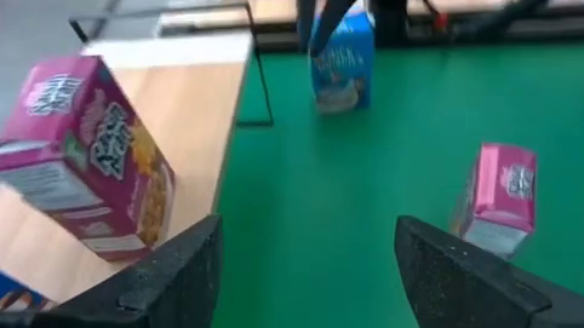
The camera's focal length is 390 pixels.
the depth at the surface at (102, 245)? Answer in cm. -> 24.4 centimeters
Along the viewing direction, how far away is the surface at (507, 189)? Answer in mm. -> 294 millimeters
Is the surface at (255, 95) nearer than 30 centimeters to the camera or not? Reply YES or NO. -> NO
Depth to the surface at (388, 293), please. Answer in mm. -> 378 millimeters
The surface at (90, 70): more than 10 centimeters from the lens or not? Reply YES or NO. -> YES
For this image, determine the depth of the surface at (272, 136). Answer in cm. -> 51.7 centimeters
